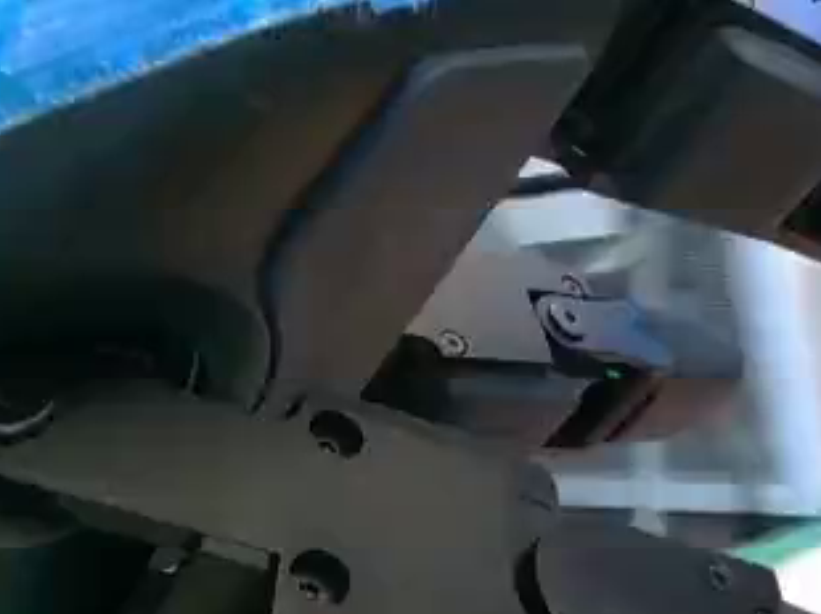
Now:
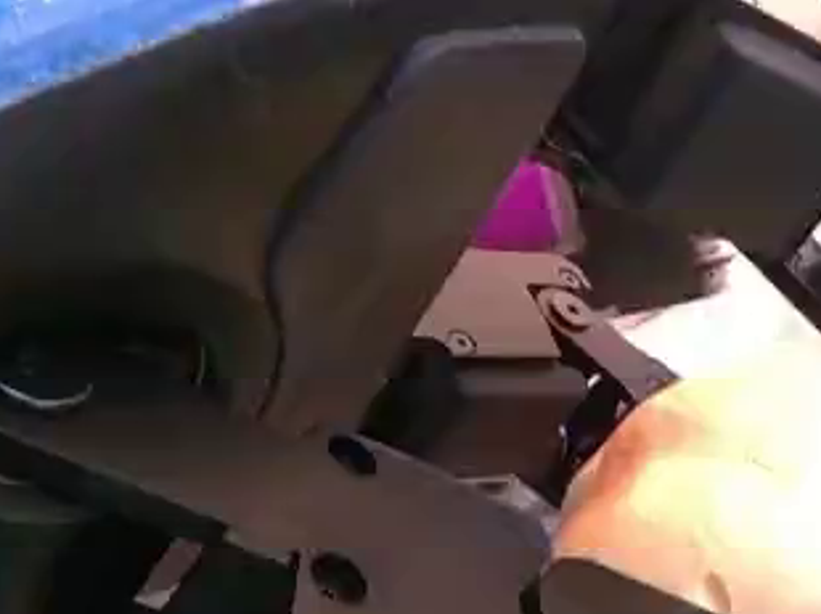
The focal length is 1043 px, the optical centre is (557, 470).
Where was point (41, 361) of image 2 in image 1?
on the gripper
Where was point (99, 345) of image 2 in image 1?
on the gripper
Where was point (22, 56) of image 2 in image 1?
moved
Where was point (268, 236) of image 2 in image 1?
on the gripper
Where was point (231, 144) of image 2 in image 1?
on the gripper
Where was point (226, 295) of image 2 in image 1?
on the gripper
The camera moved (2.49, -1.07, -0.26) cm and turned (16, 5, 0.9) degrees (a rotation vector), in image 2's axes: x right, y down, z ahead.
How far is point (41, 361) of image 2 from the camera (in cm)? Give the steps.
Same point in image 1: it moves with the camera, so can't triangulate
Depth by eye ≈ 6.1 cm
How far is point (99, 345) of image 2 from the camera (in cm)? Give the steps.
Same point in image 1: it moves with the camera, so can't triangulate
Depth by eye ≈ 6.5 cm
